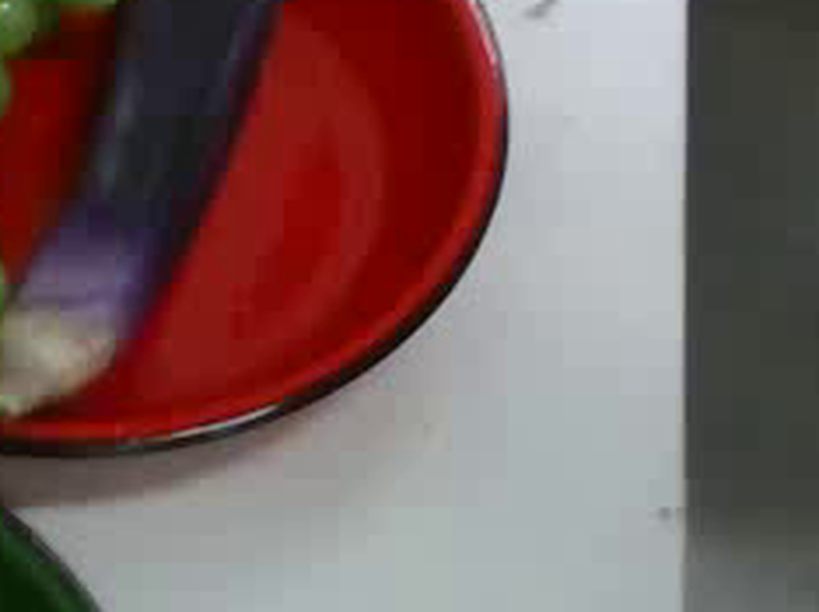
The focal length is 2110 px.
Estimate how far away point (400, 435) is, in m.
0.55
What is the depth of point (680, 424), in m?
0.56
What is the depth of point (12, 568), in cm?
48.1
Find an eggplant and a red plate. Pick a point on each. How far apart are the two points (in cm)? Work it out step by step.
Eggplant: at (208, 1), depth ≈ 57.8 cm
Red plate: at (348, 218), depth ≈ 58.5 cm
Difference in the image plane ≈ 7.0 cm
Depth difference = 58.5 − 57.8 = 0.7 cm
Distance = √(difference in the image plane² + depth difference²) = √(7.0² + 0.7²) = 7.0 cm
